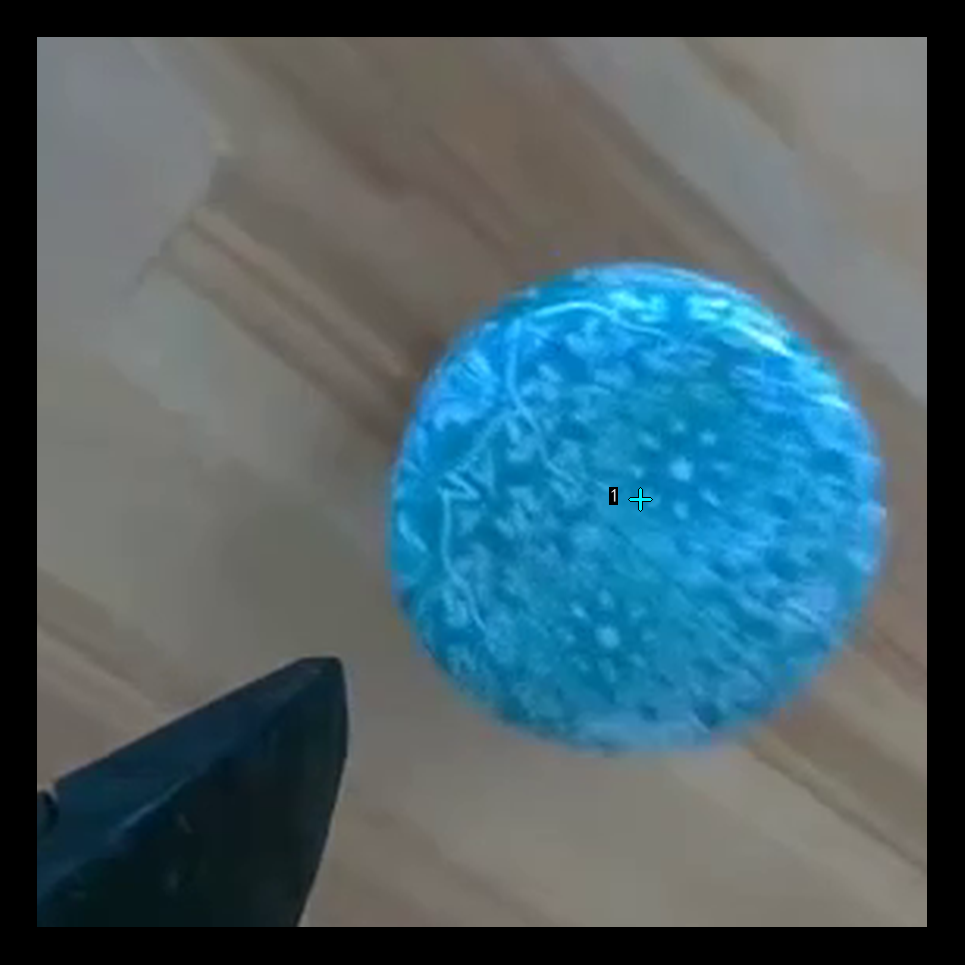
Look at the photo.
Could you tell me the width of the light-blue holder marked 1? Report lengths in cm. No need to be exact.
about 6 centimeters
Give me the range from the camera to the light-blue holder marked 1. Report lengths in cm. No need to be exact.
about 12 centimeters
